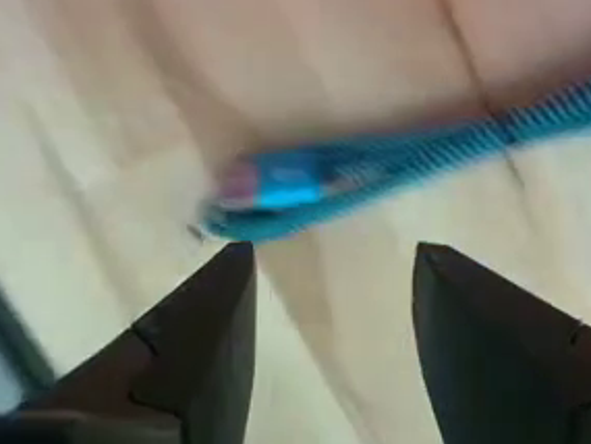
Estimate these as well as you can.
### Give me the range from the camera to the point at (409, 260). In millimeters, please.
207

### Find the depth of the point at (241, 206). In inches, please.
7.2

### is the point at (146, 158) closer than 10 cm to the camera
No.

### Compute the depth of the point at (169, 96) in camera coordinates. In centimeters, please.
19.8

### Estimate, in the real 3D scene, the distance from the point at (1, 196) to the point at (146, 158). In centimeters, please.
6.1

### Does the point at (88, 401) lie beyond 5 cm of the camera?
Yes.

